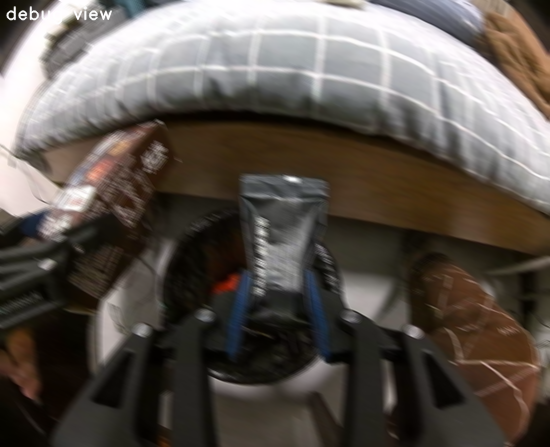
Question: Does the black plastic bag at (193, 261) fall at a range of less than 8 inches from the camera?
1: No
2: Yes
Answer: 1

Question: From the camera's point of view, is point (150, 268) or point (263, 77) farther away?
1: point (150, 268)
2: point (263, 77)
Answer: 1

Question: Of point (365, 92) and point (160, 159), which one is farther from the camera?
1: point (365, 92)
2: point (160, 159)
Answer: 2

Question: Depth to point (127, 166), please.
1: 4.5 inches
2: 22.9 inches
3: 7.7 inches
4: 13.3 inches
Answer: 1

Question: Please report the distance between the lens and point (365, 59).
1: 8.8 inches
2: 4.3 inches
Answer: 2

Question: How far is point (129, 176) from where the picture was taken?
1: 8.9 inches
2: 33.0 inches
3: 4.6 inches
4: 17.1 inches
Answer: 3

